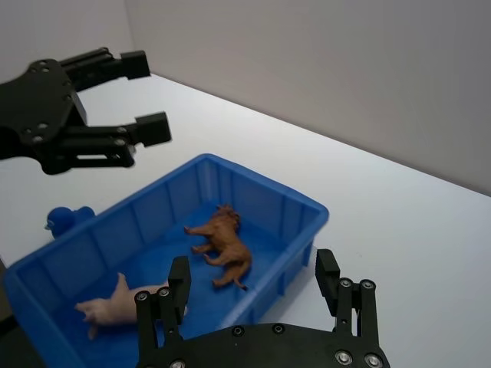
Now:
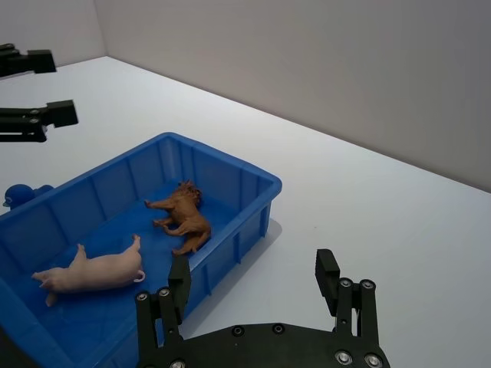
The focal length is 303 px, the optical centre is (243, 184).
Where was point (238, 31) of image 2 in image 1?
[274, 48]
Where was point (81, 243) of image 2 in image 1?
[122, 272]
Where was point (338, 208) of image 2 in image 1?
[386, 236]
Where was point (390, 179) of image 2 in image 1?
[440, 202]
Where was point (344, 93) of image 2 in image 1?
[387, 110]
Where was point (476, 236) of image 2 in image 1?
out of view
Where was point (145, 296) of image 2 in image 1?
on the gripper
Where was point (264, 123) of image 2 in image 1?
[300, 141]
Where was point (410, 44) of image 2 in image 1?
[465, 59]
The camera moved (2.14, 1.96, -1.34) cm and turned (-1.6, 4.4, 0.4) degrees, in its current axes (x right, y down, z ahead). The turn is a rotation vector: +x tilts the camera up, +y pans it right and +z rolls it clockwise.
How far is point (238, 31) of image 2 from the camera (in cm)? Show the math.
Same point in image 1: (274, 48)
Lens distortion: small
With the camera's turn undone = (274, 48) rotated by (1.6, -4.4, -0.4) degrees = (250, 38)
Parallax in x = 250 − 238 = 12 px
Pixels from centre = 250 − 243 = 7 px
Depth = (focal length × move right − pixels from centre × move ahead) ÷ parallax = (303 × 2.14 − 7 × (-1.34)) ÷ 12 = (648.42 − (-9.38)) ÷ 12 = 657.8 ÷ 12 = 54.8 cm
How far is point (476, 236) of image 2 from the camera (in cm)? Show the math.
Same point in image 1: out of view, so can't triangulate
Depth ≈ 35.7 cm
